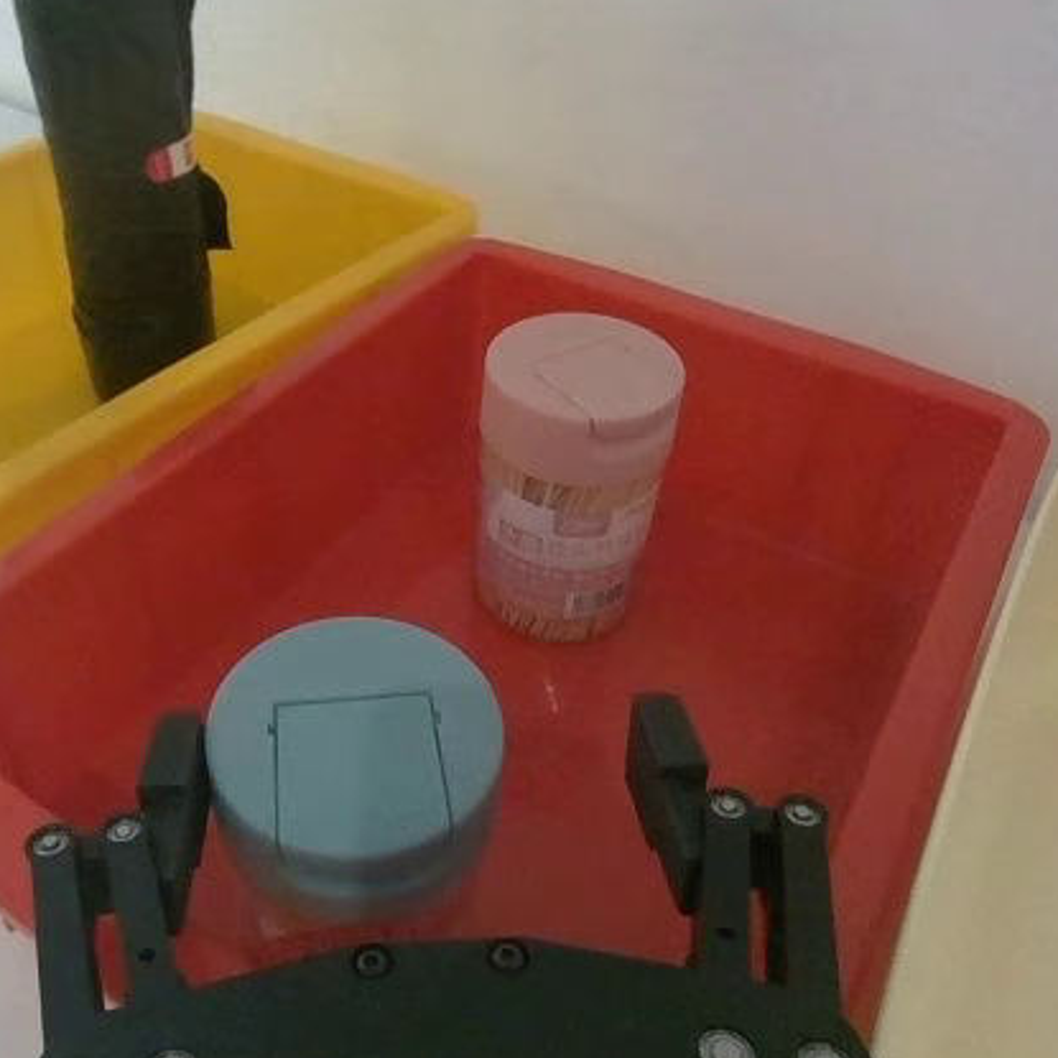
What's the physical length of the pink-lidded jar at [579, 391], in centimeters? close to 9.0 cm
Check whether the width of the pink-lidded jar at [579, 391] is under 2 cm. Nope
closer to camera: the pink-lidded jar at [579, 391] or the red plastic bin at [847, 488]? The pink-lidded jar is in front.
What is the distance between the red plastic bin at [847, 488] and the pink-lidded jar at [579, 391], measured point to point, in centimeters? About 10.3 cm, straight-line.
